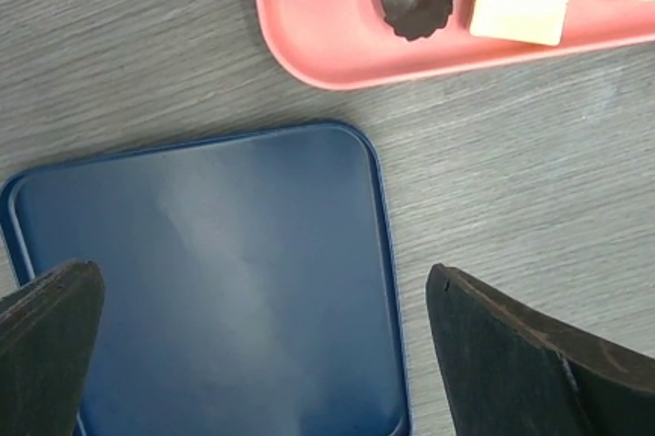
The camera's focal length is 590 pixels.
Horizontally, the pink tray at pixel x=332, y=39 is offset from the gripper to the right.
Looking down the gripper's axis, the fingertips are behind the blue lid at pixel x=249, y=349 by 5.7 cm.
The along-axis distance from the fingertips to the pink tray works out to 13.7 cm.
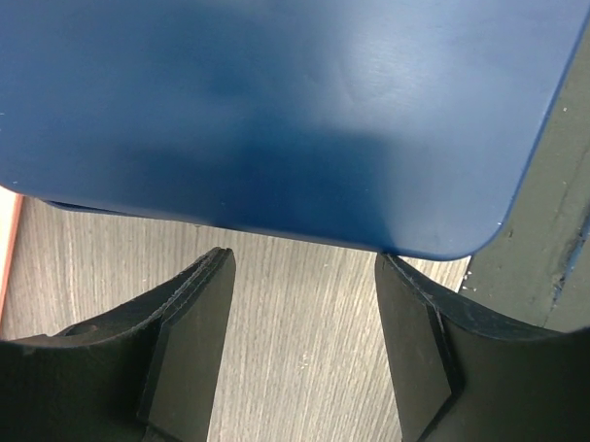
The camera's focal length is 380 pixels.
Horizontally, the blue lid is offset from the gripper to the right.
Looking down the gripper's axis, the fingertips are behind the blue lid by 1.7 cm.
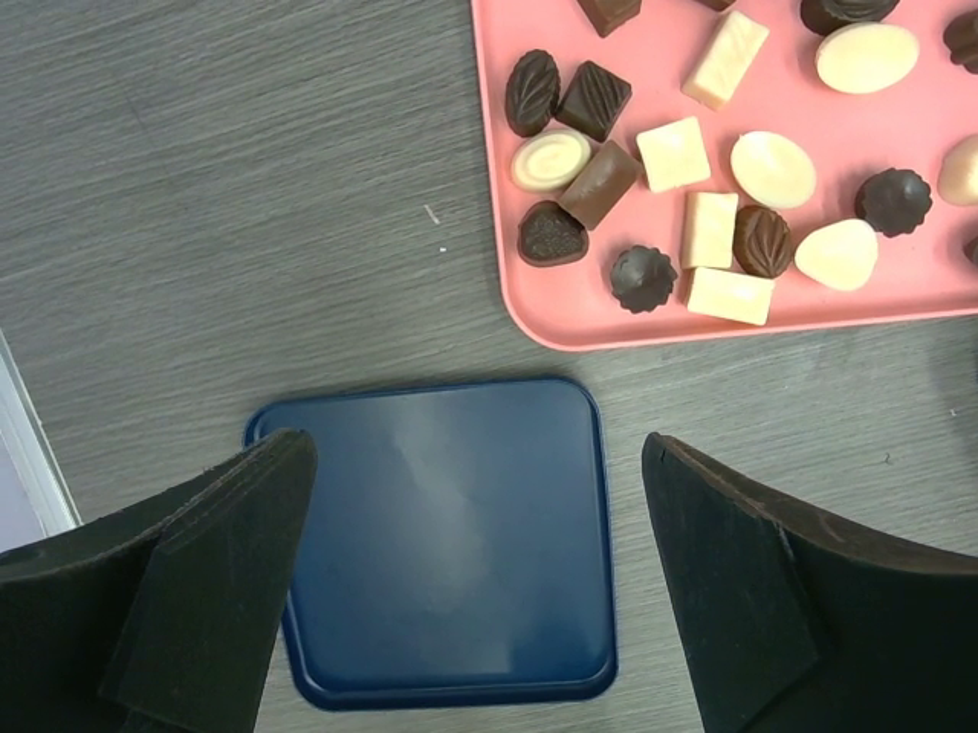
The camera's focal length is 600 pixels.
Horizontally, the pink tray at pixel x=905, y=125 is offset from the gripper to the right.
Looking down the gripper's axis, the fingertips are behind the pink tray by 17.1 cm.
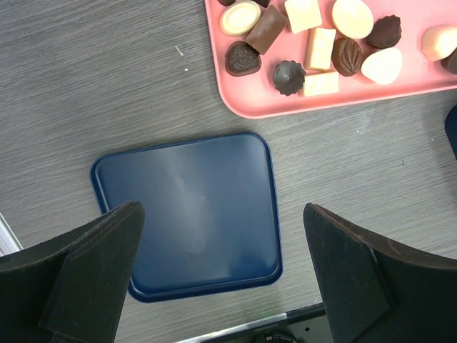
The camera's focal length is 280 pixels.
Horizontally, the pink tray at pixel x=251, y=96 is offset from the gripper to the right.
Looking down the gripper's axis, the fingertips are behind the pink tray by 15.0 cm.
